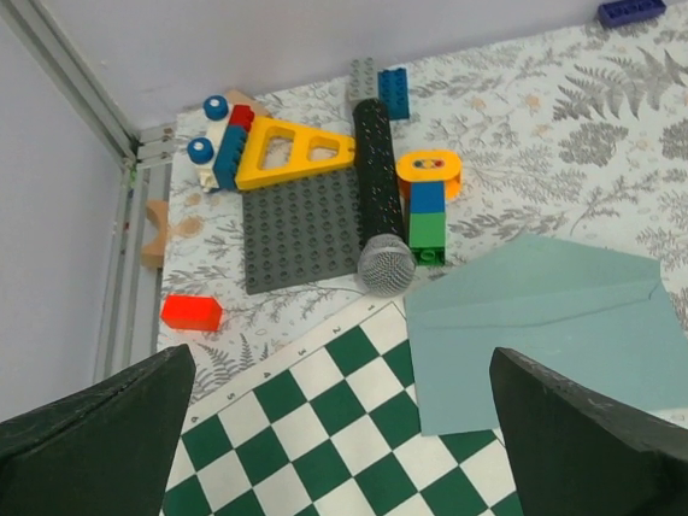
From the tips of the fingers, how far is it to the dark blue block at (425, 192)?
37.0 cm

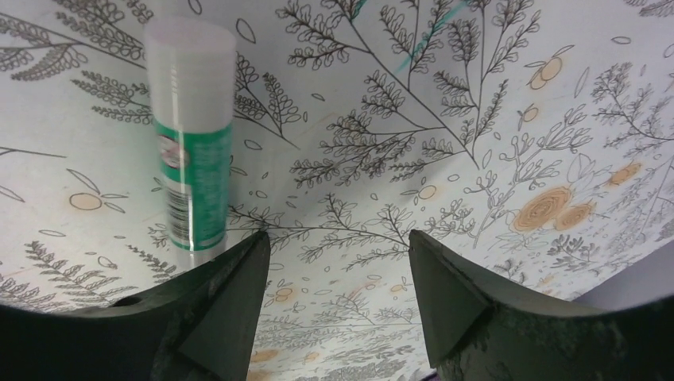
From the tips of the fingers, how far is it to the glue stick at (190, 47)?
9.3 cm

